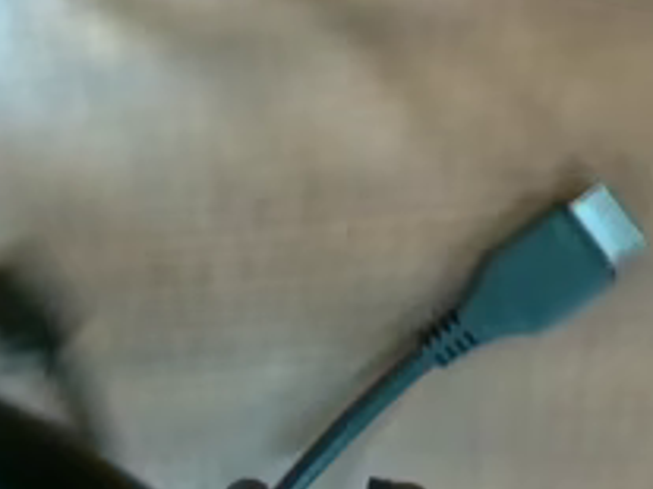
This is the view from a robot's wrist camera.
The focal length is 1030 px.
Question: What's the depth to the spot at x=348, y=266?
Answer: Looks like 0.229 m.

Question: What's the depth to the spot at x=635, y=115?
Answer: Looks like 0.208 m.

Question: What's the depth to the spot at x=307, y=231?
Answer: Looks like 0.229 m.

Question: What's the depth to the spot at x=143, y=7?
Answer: Looks like 0.229 m.

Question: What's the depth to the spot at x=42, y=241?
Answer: Looks like 0.246 m.

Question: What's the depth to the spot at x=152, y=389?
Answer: Looks like 0.246 m.

